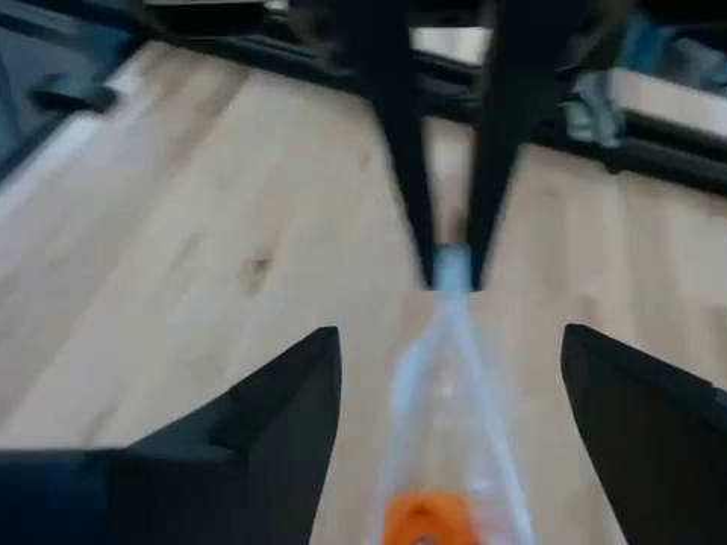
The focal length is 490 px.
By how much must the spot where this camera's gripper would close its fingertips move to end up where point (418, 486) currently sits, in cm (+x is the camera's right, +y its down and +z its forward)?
(0.9, 9.7, 15.5)

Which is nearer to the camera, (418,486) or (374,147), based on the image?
(418,486)

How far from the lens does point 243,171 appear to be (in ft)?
1.263

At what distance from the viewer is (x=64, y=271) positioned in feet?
1.044

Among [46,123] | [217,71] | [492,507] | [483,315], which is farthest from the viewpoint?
[217,71]

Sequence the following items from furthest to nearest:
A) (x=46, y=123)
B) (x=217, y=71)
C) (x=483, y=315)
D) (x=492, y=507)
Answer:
(x=217, y=71) > (x=46, y=123) > (x=483, y=315) > (x=492, y=507)

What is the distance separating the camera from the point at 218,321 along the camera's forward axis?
31.0 cm

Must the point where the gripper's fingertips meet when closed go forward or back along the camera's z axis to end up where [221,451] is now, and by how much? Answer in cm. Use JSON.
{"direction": "back", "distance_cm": 4.9}

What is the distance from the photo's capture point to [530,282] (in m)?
0.354

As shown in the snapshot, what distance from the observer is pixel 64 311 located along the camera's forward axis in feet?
0.993

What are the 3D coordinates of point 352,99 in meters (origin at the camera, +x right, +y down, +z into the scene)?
(-0.009, -0.158, 0.452)

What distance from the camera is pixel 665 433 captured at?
6.8 centimetres

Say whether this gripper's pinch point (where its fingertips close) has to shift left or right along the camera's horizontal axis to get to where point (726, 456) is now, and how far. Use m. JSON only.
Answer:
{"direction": "right", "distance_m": 0.024}

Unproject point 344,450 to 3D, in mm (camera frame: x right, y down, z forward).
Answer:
(-10, 97, 271)

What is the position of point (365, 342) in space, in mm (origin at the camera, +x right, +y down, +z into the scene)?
(2, 44, 312)

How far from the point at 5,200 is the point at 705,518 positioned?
406 millimetres

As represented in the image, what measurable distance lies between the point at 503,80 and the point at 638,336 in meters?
0.294

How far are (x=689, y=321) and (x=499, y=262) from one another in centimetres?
15.2

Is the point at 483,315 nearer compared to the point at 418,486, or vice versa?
the point at 418,486

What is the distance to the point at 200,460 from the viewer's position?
0.175 ft

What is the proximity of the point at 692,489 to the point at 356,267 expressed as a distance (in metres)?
0.289

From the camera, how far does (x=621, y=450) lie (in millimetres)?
80

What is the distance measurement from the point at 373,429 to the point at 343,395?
26mm

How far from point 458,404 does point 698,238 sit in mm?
282

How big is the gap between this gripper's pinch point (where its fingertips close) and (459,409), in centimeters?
19.8

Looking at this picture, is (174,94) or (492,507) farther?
(174,94)

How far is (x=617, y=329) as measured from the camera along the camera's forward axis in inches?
13.29
